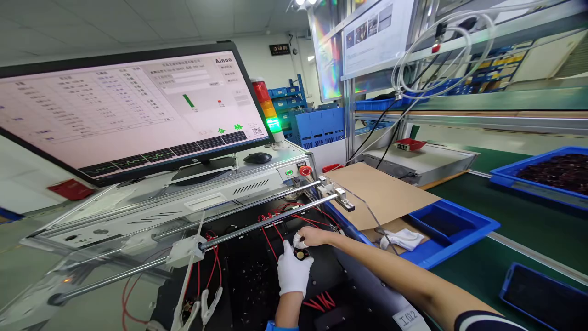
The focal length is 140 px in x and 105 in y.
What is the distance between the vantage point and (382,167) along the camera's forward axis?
3.038 feet

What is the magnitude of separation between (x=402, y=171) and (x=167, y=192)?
1.02 m

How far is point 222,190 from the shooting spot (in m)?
0.38

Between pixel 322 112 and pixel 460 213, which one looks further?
pixel 322 112

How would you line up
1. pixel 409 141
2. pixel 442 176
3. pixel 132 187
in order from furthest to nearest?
pixel 409 141 > pixel 442 176 > pixel 132 187

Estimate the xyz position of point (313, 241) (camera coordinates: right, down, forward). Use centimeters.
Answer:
(4.6, 25.8, 38.7)

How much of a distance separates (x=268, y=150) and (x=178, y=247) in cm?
43.2

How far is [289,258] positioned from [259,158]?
1.188ft

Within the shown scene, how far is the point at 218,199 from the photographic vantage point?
0.39 m

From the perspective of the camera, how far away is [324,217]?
684 millimetres

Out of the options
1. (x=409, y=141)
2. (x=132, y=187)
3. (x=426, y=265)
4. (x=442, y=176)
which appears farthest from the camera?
(x=409, y=141)

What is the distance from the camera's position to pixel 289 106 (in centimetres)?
343.1

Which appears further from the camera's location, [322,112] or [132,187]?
[322,112]

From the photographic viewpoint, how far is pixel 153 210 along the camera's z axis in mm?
359

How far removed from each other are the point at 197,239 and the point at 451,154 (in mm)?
1246

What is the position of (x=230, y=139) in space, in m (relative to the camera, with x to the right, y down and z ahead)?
(-0.201, -0.118, 0.436)

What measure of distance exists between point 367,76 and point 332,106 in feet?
1.11

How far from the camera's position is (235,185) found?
39.1cm

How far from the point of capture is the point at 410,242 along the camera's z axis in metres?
0.46

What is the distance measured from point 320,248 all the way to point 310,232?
0.11 metres

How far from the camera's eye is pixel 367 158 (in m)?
1.02

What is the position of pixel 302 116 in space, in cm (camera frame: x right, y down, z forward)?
(3.0, -38.5, 81.2)

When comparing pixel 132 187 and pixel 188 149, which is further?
pixel 132 187
